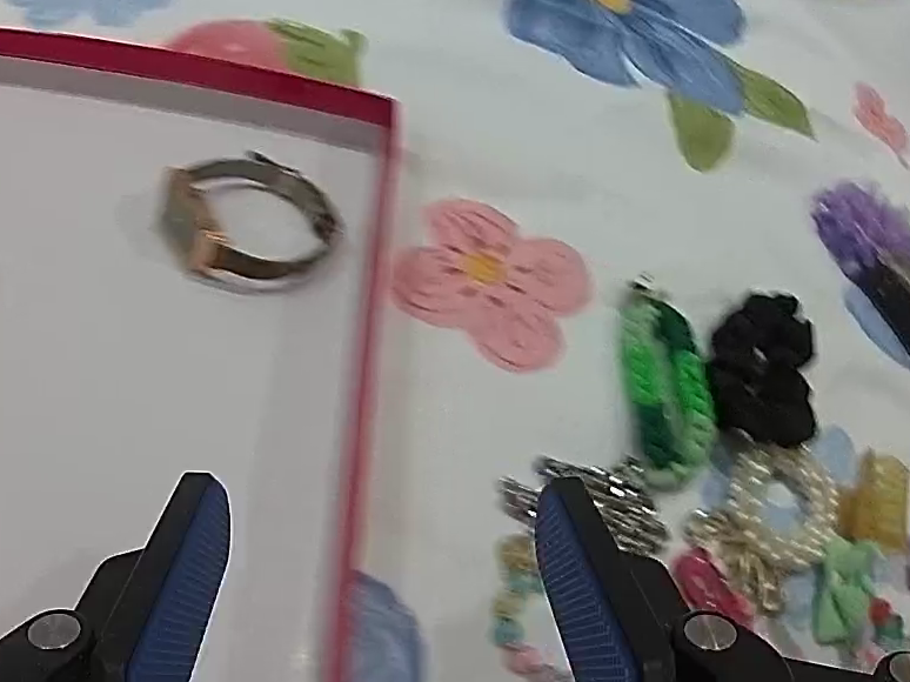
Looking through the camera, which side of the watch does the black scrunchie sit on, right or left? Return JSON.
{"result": "right"}
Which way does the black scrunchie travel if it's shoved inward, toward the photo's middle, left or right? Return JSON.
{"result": "left"}
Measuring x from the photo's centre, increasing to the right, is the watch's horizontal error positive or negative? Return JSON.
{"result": "negative"}
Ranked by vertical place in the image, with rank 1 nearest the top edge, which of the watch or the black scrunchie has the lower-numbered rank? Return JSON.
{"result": "the watch"}
